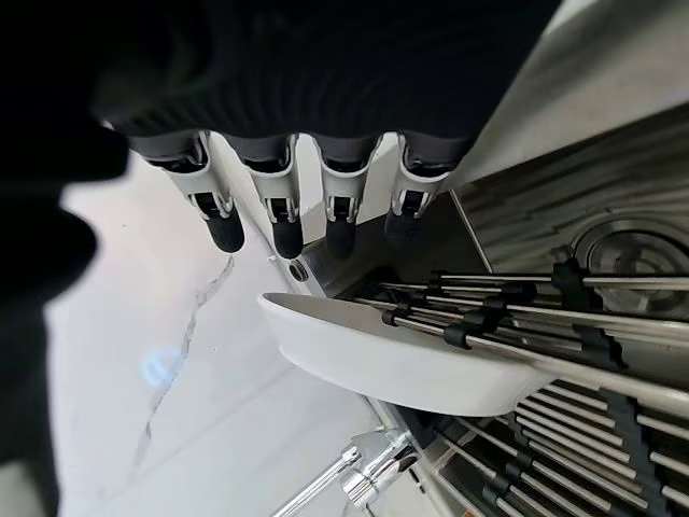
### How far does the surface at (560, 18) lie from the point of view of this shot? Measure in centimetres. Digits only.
8.4

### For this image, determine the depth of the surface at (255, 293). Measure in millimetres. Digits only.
477

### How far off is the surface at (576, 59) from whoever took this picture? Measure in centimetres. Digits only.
8.8

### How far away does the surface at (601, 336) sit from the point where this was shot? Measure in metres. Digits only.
0.129

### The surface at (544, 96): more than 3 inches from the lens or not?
Yep

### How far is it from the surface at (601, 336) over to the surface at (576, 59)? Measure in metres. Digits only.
0.097

